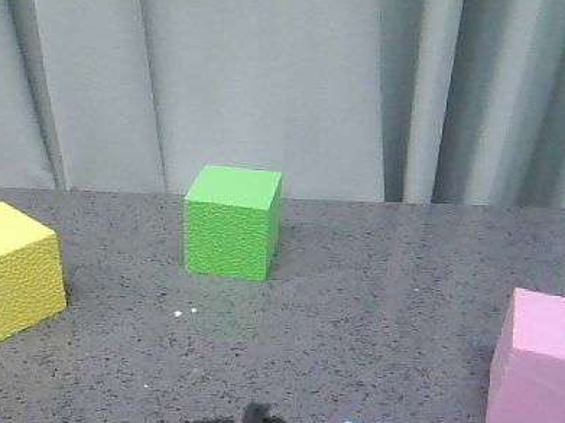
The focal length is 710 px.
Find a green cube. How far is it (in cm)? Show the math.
Position in the image: (233, 202)
Endpoints: (225, 275), (237, 167)
Size in the image = √((237 - 225)² + (275 - 167)²) = 109 px
Real size ≈ 8.2 cm
Depth = focal length × real size / size in the image = 710 × 8.2 / 109 = 53.4 cm
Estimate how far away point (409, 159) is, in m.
0.624
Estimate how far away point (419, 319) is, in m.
0.485
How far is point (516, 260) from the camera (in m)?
0.552
